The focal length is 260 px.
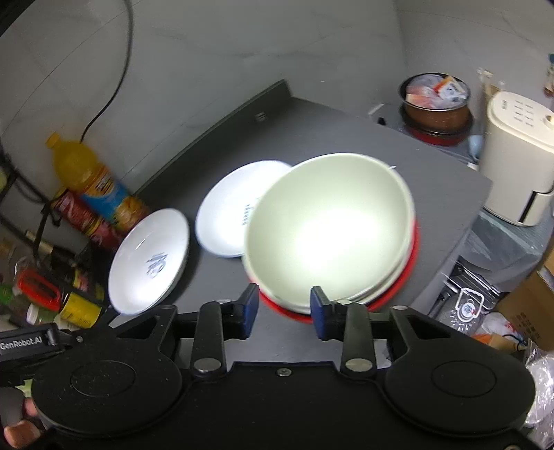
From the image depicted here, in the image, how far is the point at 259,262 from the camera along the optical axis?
22.3 cm

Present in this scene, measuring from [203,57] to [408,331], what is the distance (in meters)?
0.547

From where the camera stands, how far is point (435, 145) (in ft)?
2.049

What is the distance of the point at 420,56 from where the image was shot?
658 millimetres

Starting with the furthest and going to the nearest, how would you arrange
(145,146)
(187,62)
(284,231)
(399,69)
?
1. (399,69)
2. (145,146)
3. (187,62)
4. (284,231)

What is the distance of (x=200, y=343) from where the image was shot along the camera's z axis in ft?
0.212

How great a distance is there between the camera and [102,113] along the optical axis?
0.357 m

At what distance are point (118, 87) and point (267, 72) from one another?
1.079ft

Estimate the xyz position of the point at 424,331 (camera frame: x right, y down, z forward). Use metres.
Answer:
(0.047, 0.035, 0.072)

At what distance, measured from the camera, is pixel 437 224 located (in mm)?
265

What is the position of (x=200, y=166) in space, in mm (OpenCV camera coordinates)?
(-182, -132, 520)

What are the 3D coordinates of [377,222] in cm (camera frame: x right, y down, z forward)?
(8.5, -0.5, 22.2)

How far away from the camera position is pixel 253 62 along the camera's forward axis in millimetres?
476

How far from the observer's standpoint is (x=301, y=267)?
0.800 feet

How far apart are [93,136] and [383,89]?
2.825 feet

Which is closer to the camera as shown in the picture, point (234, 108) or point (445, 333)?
point (445, 333)

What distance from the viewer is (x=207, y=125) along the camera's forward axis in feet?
1.662

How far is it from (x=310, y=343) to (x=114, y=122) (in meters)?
0.500

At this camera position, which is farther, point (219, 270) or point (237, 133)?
point (237, 133)

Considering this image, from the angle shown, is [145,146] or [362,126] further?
[145,146]

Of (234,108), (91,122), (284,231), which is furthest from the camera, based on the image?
(234,108)

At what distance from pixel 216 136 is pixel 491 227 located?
664 millimetres

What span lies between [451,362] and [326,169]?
0.698 ft
